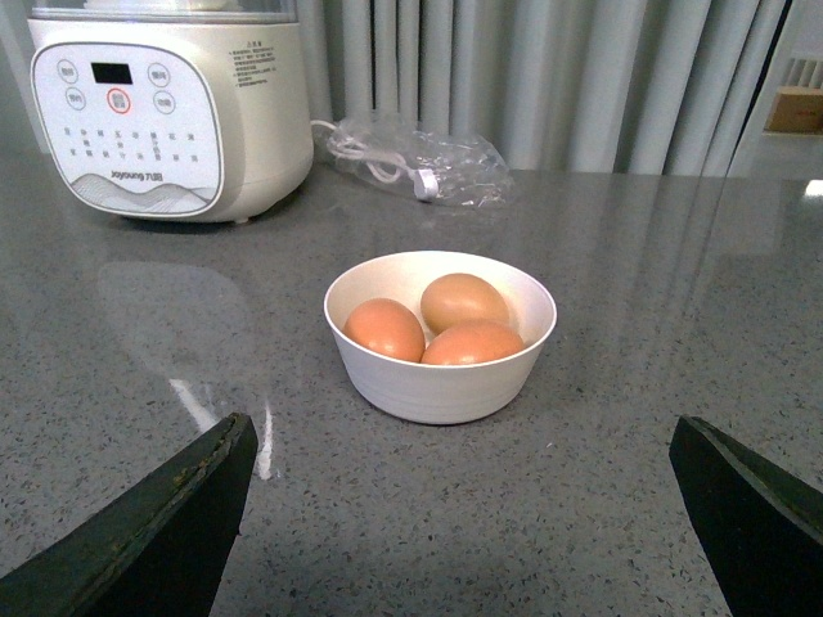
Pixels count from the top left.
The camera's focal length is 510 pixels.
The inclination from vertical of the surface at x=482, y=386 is 14°.
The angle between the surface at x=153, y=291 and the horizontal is 0°.
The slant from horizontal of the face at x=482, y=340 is 9°.
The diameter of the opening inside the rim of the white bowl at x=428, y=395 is 4.4 in.
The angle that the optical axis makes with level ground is 30°.
